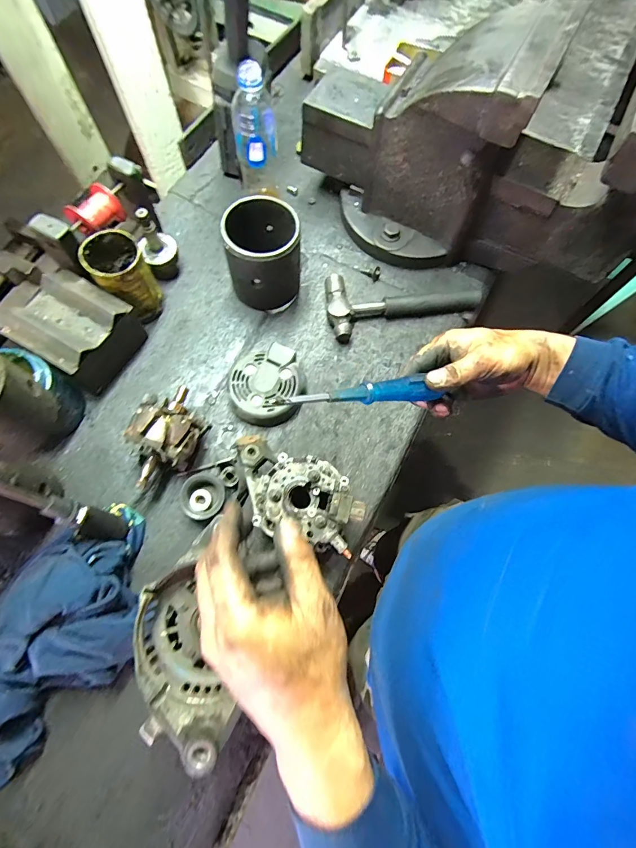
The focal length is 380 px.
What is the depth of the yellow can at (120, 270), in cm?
55.4
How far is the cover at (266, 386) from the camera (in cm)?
55.7
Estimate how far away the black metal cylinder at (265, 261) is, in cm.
57.5
